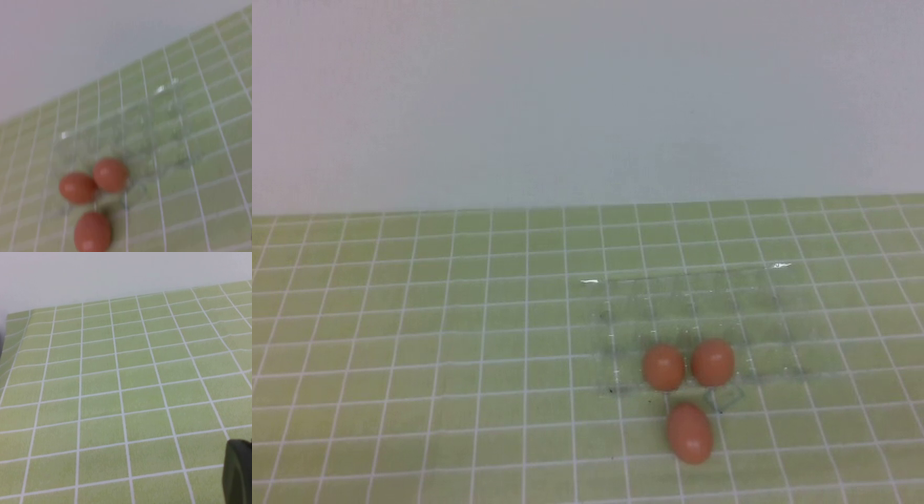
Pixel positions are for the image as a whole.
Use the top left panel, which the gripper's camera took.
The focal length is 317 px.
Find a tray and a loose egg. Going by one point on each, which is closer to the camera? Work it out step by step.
Tray: at (133, 128), depth: about 49.3 cm
Loose egg: at (93, 231), depth: about 36.8 cm
Depths: 36.8 < 49.3
Answer: loose egg
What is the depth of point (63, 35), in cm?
55.0
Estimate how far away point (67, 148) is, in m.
0.541
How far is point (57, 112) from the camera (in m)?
0.621
